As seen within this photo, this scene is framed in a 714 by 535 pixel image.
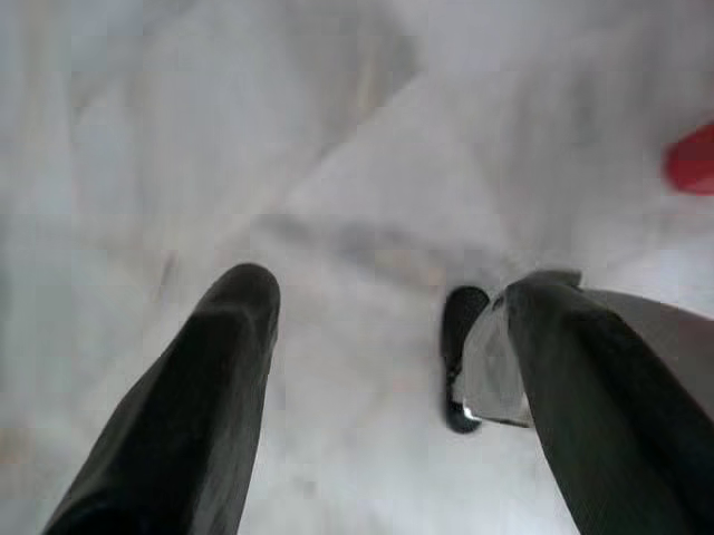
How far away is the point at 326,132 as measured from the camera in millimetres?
633

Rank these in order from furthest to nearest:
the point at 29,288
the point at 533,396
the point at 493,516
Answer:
the point at 29,288
the point at 493,516
the point at 533,396

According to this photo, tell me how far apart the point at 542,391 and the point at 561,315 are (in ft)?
0.048

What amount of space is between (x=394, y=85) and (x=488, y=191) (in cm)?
19.5

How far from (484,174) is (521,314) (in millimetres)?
541

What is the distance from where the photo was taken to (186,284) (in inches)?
25.94

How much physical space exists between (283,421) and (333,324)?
15.1cm

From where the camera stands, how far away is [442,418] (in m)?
0.596

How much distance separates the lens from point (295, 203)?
634 mm

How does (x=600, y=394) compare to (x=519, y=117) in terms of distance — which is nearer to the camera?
(x=600, y=394)

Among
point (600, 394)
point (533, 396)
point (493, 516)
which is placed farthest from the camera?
point (493, 516)

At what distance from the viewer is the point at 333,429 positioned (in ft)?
2.017

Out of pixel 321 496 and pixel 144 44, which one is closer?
pixel 321 496

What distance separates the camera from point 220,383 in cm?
6.2

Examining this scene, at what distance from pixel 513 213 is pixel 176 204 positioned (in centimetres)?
48.7

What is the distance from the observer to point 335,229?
0.624 metres

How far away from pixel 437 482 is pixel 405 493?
4.6 cm

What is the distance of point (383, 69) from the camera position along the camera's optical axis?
2.046ft

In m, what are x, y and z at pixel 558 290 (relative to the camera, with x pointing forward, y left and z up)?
(0.089, -0.040, -0.005)

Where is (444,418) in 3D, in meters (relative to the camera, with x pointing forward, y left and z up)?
(0.596, -0.115, -0.200)

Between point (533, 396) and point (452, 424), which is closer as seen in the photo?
point (533, 396)

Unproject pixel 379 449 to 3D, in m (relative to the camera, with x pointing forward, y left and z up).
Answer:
(0.606, -0.030, -0.245)

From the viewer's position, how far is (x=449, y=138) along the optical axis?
1.994 feet
